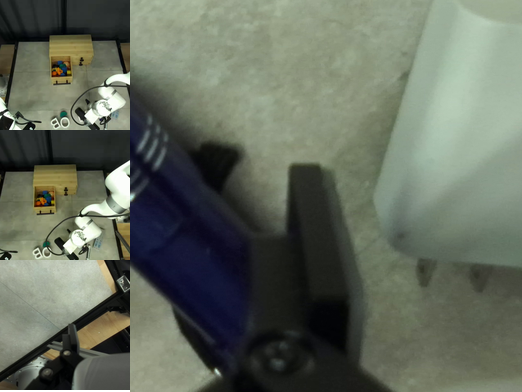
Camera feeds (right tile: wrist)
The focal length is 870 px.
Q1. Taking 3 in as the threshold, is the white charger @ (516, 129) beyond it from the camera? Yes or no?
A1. yes

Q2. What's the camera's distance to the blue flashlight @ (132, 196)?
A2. 0.161 m

